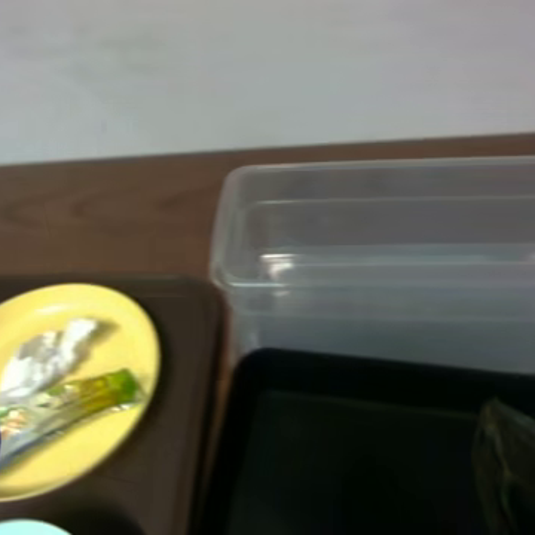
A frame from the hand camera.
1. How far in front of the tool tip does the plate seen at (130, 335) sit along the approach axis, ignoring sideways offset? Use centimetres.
26.7 centimetres.
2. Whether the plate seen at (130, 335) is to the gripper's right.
No.
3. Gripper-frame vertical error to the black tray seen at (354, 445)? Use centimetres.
16.9 centimetres down.
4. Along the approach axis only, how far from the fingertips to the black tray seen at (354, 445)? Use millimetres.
169 millimetres.
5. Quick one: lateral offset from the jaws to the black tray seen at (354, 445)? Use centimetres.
8.2 centimetres right.
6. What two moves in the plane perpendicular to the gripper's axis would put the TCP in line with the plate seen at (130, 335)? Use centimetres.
8.3 centimetres left, 14.7 centimetres down.
